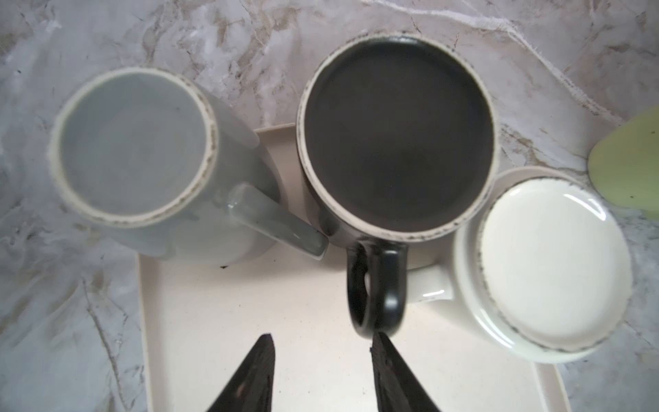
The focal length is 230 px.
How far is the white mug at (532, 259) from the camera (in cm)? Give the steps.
Real size ≈ 7.5 cm
Opposite edges: (492, 342), (571, 180)
Apparent size = √((571 − 492)² + (342 − 180)²) = 180 px
Distance from the camera = focal length × real size / apparent size = 230 × 7.5 / 180 = 9.6 cm
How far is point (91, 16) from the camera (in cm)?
19.2
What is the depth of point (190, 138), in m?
0.077
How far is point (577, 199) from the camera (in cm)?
10.1
